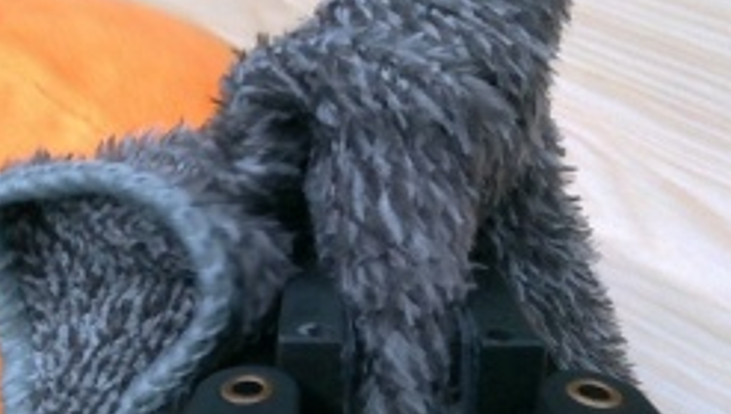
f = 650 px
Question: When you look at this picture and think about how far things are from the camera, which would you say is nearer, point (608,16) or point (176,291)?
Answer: Point (176,291).

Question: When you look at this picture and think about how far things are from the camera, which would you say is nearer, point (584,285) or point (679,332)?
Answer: Point (584,285).

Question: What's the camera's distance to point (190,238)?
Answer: Approximately 3.1 inches.

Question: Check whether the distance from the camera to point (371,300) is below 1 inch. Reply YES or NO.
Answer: NO.

